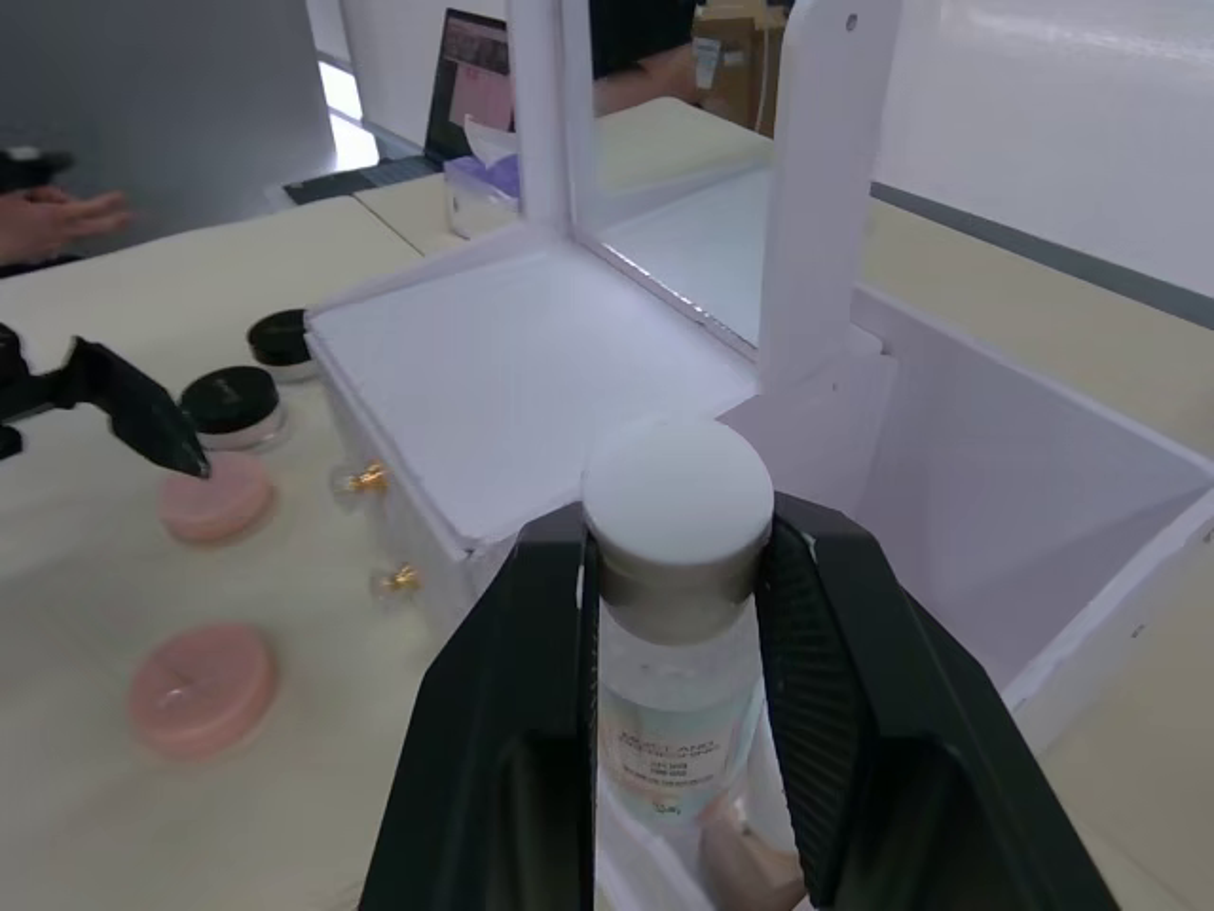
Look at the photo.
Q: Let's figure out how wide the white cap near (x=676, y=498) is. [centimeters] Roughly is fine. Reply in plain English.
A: Probably around 2 centimetres.
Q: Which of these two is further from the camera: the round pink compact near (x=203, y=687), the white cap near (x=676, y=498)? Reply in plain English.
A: I think the round pink compact.
